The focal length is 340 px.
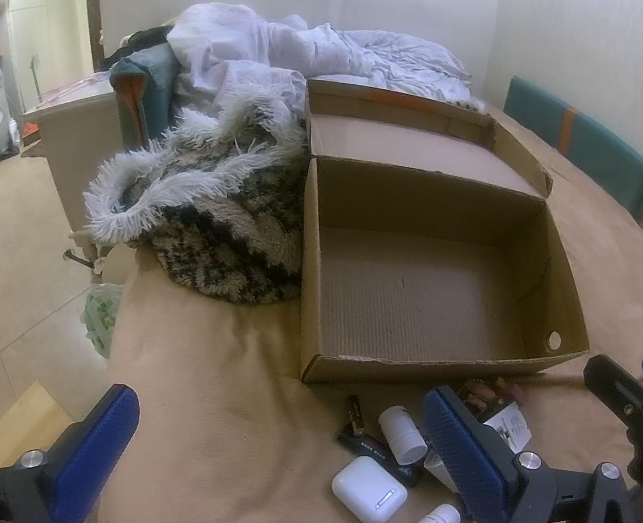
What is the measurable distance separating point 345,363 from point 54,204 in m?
1.659

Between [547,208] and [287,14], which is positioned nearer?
[547,208]

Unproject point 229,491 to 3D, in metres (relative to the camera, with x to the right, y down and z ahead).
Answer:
(-0.066, 0.175, 0.208)

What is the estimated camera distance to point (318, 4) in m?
1.330

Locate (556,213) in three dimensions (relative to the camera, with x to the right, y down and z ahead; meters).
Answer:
(0.563, -0.124, 0.662)

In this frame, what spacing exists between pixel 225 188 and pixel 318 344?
212 millimetres

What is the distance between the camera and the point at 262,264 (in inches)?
13.71

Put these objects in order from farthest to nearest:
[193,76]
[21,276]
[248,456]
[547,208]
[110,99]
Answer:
1. [21,276]
2. [110,99]
3. [193,76]
4. [547,208]
5. [248,456]

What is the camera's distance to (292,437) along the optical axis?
0.252 m

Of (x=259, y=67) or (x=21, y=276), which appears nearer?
(x=259, y=67)

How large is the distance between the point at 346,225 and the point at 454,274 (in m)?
0.143

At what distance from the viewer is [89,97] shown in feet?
1.978

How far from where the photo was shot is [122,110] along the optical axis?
46.0 centimetres

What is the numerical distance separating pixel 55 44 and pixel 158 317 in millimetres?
3531

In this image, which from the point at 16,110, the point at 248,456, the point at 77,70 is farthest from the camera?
the point at 77,70

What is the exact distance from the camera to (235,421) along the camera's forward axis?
0.254 m

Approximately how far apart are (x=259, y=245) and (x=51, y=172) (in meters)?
0.842

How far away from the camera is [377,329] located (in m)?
0.338

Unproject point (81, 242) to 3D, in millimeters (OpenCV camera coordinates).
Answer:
(-780, -77, 911)

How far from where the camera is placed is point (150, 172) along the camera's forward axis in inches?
15.29

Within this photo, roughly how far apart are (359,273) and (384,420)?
0.535 feet

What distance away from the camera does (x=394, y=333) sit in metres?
0.338
